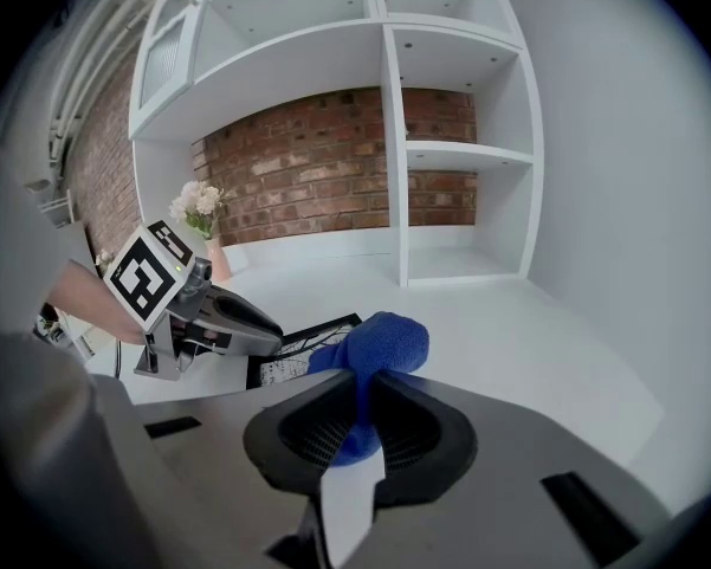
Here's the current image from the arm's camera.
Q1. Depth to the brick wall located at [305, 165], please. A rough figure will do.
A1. 0.52m.

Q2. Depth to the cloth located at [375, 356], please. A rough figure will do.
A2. 0.11m.

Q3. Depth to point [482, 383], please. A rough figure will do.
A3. 0.14m.

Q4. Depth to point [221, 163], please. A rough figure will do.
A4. 0.53m.

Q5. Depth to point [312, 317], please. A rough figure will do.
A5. 0.29m.

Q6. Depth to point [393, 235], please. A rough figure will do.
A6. 0.42m.

